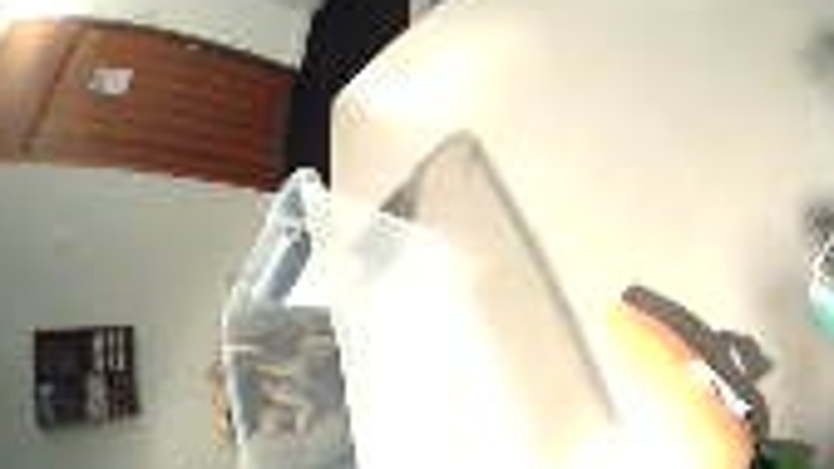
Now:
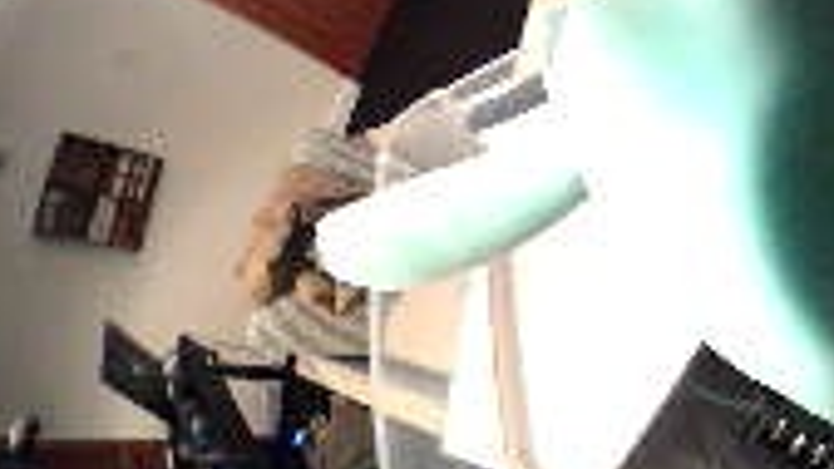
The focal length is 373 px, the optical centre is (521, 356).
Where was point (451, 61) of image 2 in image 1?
hidden
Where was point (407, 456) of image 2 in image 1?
out of view
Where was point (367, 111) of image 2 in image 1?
hidden
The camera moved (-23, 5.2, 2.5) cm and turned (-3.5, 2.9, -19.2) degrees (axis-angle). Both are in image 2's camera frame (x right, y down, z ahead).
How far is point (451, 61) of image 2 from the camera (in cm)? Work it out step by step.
In image 1: hidden, so can't triangulate
Depth by eye ≈ 176.7 cm
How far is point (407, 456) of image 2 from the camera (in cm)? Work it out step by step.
In image 1: out of view, so can't triangulate
Depth by eye ≈ 33.3 cm
